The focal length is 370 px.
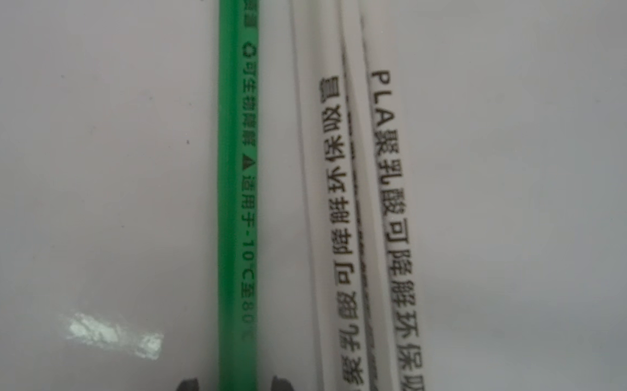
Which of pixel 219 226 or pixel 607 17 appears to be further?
pixel 607 17

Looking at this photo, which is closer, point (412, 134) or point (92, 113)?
point (92, 113)

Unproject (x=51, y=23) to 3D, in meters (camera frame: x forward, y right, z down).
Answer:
(0.090, -0.074, -0.046)

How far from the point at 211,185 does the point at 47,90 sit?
5.2 cm

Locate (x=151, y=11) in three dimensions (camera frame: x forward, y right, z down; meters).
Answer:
(0.097, -0.046, -0.049)

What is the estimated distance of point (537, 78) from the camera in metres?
0.122

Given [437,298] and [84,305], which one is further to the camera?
[437,298]

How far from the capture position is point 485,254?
114 millimetres

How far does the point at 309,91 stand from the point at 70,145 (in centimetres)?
6.7

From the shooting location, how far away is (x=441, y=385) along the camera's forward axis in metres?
0.108

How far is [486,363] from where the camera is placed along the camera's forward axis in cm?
11.1

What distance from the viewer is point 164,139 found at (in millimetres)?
95

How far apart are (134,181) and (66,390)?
0.179 ft

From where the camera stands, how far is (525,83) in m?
0.121

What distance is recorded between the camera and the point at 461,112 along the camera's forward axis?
0.379ft

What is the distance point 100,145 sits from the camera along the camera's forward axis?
3.59 inches

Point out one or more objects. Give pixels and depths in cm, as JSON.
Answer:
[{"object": "green straw", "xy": [237, 161], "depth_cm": 9.7}]

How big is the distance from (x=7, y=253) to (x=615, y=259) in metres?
0.167
